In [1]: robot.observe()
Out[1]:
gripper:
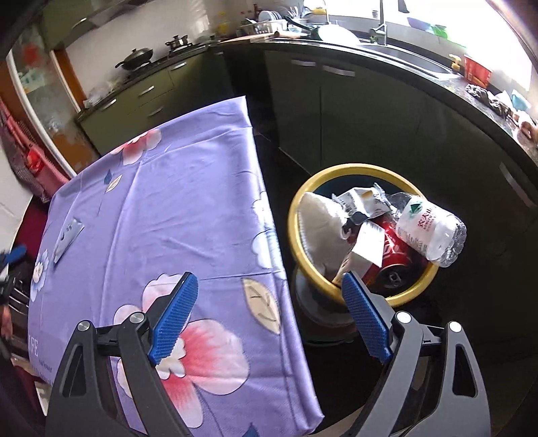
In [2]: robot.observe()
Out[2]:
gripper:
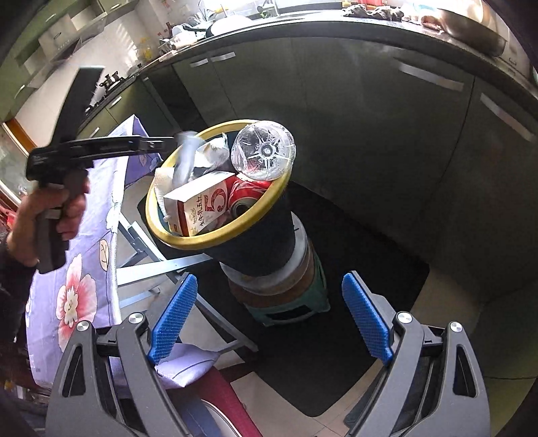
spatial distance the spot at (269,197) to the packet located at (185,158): 14.0cm
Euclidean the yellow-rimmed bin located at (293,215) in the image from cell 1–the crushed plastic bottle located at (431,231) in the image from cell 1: 18.2cm
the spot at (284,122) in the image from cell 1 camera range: 105.0cm
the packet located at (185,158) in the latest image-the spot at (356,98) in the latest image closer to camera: the packet located at (185,158) in the latest image
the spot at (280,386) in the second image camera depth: 61.0cm
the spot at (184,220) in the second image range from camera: 22.5cm
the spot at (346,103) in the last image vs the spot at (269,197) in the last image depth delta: 19.4cm
